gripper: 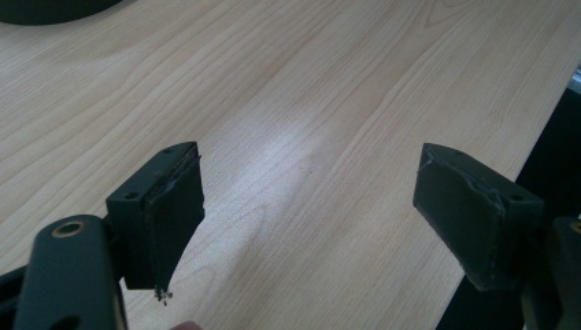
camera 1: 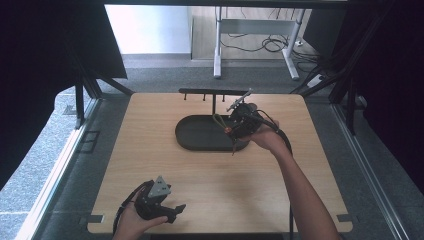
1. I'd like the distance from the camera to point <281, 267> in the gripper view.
14.9cm.
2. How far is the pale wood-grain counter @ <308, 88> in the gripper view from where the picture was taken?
19.2cm.
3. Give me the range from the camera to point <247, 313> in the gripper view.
14.0cm.
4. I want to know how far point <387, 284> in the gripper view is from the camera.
14.8cm.
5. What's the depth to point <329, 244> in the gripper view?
15.4cm.
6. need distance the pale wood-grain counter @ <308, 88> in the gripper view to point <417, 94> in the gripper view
7.1cm.
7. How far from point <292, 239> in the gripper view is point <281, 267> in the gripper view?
1.5cm.
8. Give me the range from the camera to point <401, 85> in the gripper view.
19.6cm.
